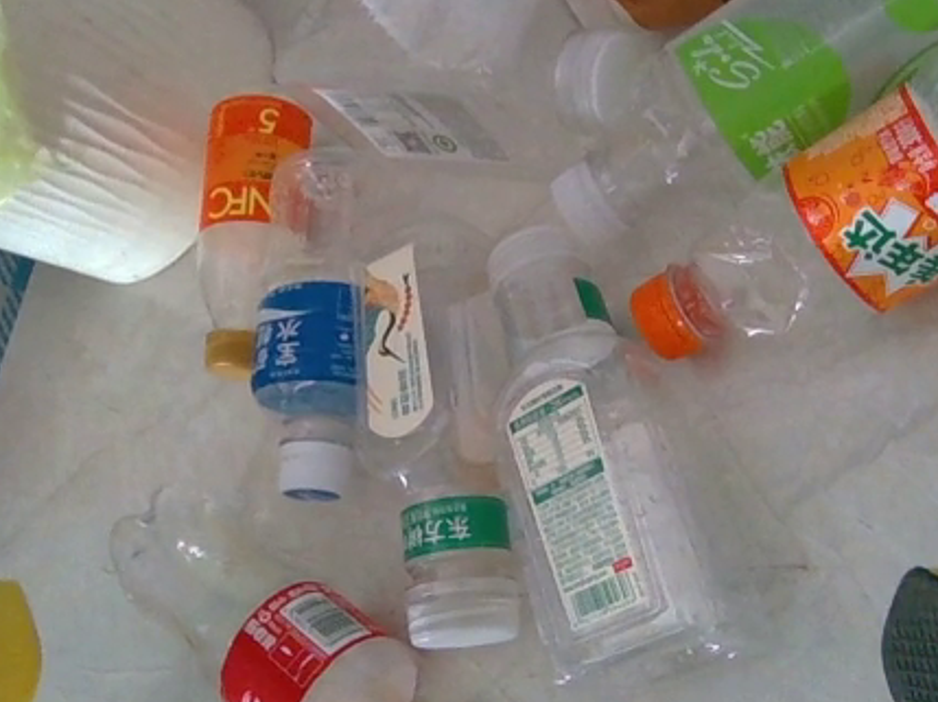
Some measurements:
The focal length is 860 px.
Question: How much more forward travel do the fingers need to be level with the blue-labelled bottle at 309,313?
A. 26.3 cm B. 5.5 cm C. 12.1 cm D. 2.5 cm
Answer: A

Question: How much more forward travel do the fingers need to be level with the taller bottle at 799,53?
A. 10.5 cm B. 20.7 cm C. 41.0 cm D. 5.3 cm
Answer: B

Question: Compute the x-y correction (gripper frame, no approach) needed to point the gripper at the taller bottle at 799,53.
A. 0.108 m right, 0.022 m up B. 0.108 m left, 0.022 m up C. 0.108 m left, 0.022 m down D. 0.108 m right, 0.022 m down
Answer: A

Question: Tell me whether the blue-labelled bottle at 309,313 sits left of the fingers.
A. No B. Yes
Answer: B

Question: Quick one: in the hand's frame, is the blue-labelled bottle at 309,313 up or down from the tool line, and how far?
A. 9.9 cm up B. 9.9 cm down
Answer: B

